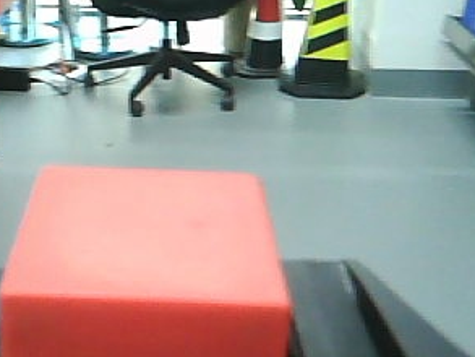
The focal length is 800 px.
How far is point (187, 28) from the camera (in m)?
3.04
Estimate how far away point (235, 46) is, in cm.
360.5
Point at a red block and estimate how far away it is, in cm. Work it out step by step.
Pixel: (145, 304)
Edges: (1, 337), (286, 344)
Apparent size = √((286 - 1)² + (344 - 337)²) = 285 px
Physical size ≈ 3.2 cm
Depth = focal length · physical size / apparent size = 800 · 3.2 / 285 = 9.0 cm
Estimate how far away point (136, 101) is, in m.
2.93
